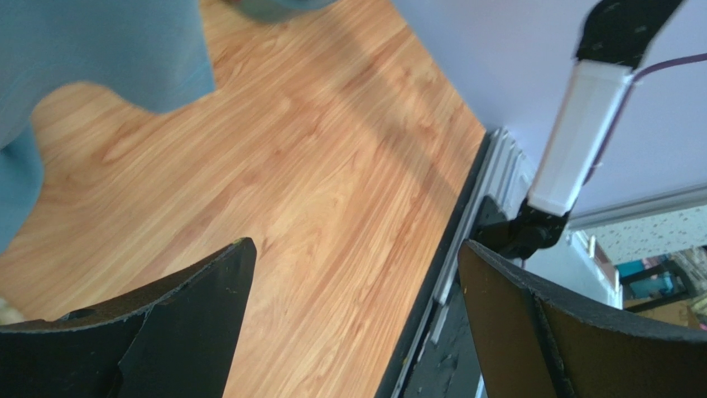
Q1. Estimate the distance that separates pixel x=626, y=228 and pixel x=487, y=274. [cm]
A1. 276.7 centimeters.

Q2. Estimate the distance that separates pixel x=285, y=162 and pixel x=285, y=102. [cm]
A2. 8.0 centimeters.

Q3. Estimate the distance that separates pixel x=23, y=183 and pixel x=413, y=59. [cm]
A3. 56.9 centimeters.

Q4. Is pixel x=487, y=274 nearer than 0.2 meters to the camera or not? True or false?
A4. True.

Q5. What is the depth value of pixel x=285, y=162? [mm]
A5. 418 millimeters.

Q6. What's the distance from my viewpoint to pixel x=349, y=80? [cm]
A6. 52.6 centimeters.

